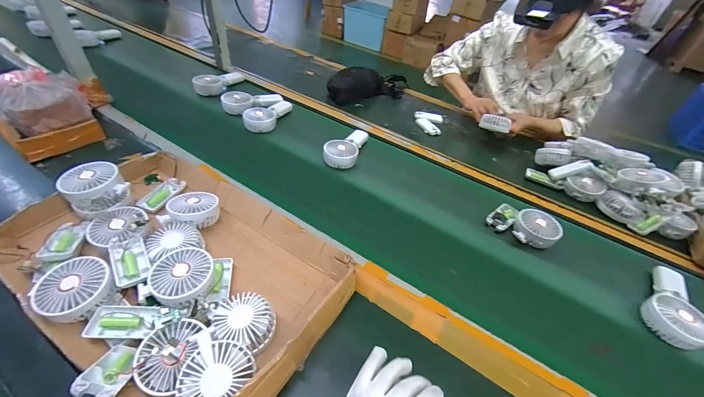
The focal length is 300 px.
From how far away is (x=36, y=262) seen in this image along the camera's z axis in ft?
1.501

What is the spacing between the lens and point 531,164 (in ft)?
3.043

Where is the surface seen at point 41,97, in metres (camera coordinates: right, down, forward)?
(-0.667, -0.217, 0.641)

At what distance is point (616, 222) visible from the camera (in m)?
0.726

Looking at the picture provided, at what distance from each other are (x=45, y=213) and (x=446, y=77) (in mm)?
1162

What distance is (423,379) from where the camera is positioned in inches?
13.90

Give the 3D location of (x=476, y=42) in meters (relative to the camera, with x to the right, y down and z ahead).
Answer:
(0.435, -0.544, 1.042)

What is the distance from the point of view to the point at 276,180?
70.8 cm

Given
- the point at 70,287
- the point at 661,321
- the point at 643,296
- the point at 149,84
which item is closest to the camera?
the point at 70,287

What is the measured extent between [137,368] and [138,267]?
16.0 centimetres

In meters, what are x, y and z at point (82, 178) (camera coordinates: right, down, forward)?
(-0.468, -0.036, 0.519)

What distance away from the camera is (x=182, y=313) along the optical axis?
16.53 inches

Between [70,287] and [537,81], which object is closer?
[70,287]

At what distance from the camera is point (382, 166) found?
31.22 inches

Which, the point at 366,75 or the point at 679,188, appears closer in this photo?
the point at 679,188

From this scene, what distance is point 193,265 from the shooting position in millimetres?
458

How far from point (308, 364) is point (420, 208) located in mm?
421

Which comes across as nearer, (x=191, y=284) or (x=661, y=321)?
(x=191, y=284)

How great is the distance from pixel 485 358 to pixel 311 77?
1.085 metres

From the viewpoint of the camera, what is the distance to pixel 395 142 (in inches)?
33.91

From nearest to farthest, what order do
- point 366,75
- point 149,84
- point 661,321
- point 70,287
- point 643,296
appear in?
point 70,287
point 661,321
point 643,296
point 149,84
point 366,75

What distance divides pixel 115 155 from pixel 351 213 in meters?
0.586

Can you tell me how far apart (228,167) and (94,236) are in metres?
0.291
